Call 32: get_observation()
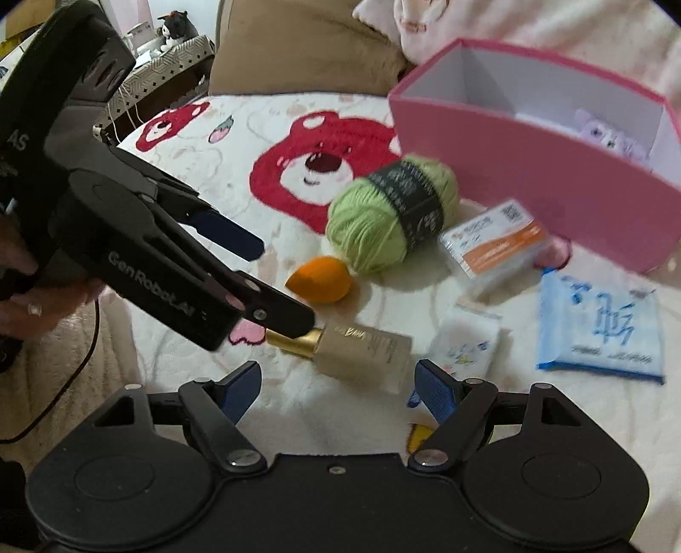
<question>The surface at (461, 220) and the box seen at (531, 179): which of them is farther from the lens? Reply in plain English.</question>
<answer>Between the surface at (461, 220) and the box seen at (531, 179), the one lying at greater depth is the surface at (461, 220).</answer>
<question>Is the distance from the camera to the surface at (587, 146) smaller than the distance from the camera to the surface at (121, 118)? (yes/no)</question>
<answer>Yes.</answer>
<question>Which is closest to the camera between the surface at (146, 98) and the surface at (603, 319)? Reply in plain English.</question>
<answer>Measured from the camera, the closer of the surface at (146, 98) and the surface at (603, 319) is the surface at (603, 319).</answer>
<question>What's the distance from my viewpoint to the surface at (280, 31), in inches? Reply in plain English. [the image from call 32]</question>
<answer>The camera sees the surface at (280, 31) at a depth of 18.8 in.</answer>
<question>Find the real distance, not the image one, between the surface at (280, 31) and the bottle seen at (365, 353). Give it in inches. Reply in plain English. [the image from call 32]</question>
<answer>The real-world distance between the surface at (280, 31) and the bottle seen at (365, 353) is approximately 25.6 in.</answer>
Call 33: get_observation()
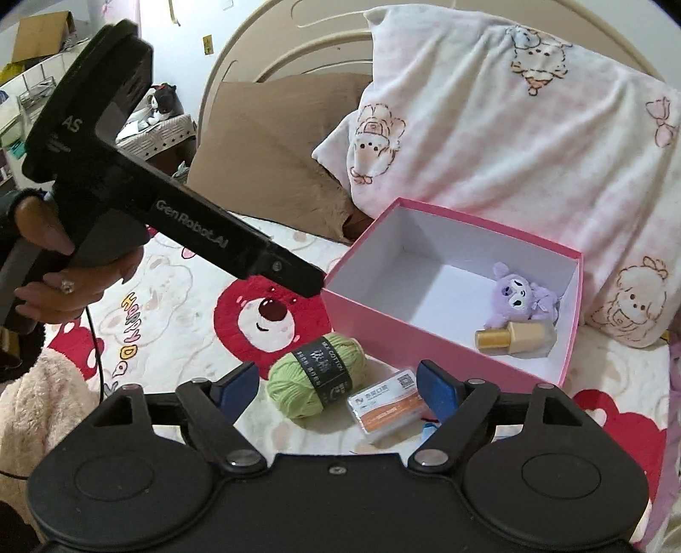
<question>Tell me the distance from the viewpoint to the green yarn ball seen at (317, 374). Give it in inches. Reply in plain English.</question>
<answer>Seen from the camera, the green yarn ball seen at (317, 374) lies at a depth of 13.0 in.</answer>
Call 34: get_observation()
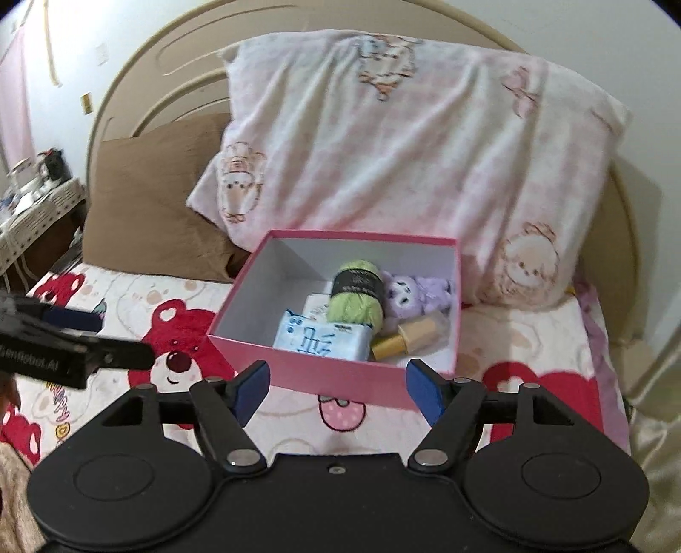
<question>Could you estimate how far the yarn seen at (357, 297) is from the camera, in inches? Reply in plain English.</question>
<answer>The photo places the yarn seen at (357, 297) at a depth of 15.8 in.</answer>
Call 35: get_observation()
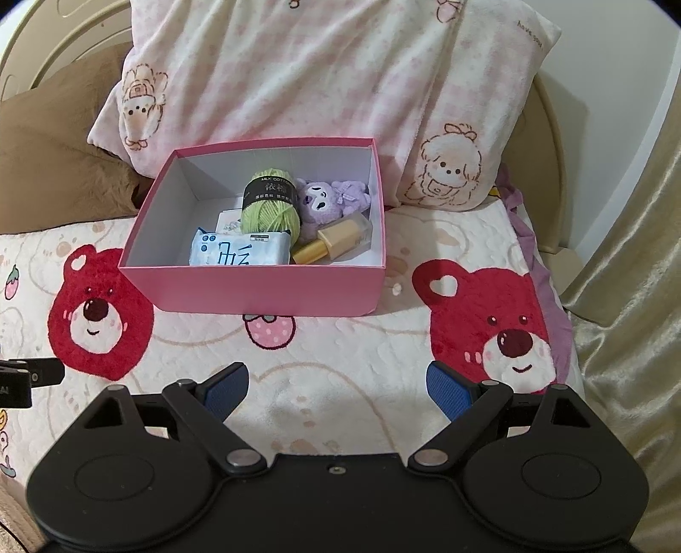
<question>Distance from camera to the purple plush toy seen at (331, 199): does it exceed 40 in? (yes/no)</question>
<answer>No.</answer>
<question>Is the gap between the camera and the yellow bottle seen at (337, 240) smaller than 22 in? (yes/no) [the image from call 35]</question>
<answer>Yes.</answer>
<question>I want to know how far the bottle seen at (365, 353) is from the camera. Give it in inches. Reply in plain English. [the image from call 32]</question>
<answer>The bottle seen at (365, 353) sits 7.9 in from the camera.</answer>
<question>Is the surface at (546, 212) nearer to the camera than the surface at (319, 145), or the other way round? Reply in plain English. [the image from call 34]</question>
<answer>Between the surface at (319, 145) and the surface at (546, 212), the lens is nearest to the surface at (546, 212).</answer>
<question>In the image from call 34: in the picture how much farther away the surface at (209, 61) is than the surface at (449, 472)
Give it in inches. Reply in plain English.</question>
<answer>Depth-wise, the surface at (209, 61) exceeds the surface at (449, 472) by 17.6 in.</answer>
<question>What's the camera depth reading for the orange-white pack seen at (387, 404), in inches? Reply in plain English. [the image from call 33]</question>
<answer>The range from the camera to the orange-white pack seen at (387, 404) is 12.8 in.</answer>
